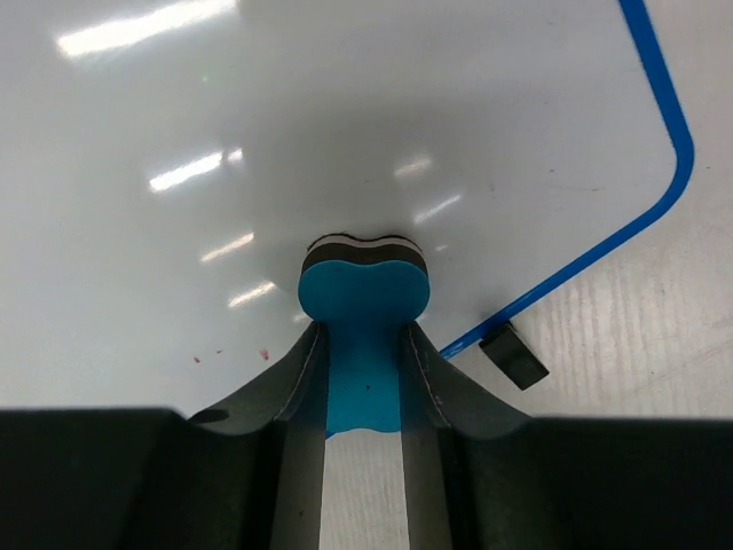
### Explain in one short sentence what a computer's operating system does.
It manages the computer's hardware and lets other programs run.

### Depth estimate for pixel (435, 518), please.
67 mm

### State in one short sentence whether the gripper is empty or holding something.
The gripper is holding something between its fingers.

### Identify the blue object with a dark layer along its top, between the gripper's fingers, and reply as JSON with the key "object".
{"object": "eraser"}

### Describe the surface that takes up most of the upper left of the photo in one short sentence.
It is a smooth, shiny white board with a blue edge.

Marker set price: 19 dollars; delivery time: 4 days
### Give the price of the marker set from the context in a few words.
19 dollars

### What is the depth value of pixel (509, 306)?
172 mm

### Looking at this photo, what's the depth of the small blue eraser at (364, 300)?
136 mm

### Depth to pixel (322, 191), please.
140 mm

